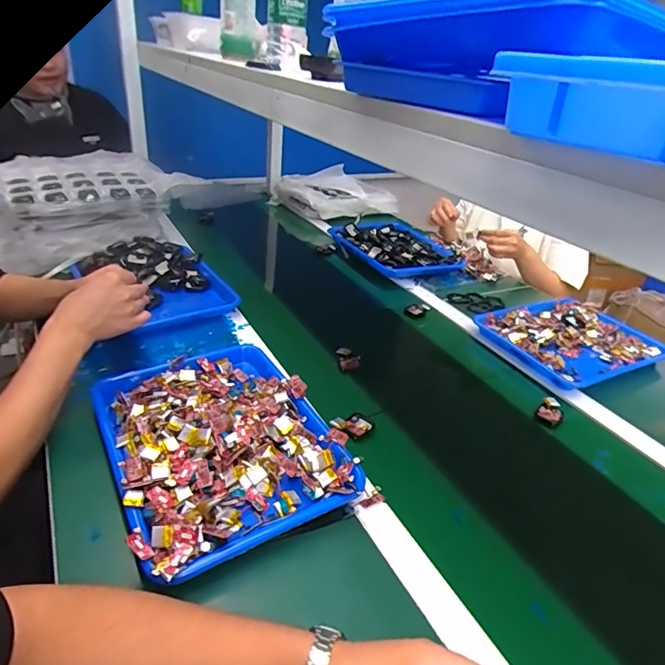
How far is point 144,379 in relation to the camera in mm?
656

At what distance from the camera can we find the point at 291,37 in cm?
71.6

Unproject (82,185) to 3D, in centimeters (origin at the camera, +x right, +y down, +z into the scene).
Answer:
(-52.1, -30.8, 97.4)

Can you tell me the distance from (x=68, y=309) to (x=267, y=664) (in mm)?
476

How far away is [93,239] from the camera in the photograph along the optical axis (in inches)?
38.92

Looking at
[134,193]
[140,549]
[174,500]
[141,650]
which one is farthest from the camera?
[134,193]

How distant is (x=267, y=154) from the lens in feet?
4.813

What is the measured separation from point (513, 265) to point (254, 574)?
0.932 metres

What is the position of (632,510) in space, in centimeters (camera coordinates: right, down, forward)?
(40.1, 23.8, 62.4)

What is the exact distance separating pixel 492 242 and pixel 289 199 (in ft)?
2.288

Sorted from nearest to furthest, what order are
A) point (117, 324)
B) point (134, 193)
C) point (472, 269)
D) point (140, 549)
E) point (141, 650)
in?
point (141, 650) < point (140, 549) < point (117, 324) < point (134, 193) < point (472, 269)

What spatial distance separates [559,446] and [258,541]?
1.491ft

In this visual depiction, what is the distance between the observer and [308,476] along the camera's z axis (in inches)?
21.18

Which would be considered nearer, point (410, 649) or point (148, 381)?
point (410, 649)

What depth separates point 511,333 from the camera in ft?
2.868

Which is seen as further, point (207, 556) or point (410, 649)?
point (207, 556)

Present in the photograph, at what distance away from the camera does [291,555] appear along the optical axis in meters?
0.505

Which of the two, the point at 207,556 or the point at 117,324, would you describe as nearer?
the point at 207,556

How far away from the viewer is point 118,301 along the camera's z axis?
614 mm

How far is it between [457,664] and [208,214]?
4.037 ft

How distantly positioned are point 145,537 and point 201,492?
2.72 inches

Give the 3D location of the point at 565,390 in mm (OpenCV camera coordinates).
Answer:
(384, 96, 767)

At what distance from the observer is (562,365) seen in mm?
810
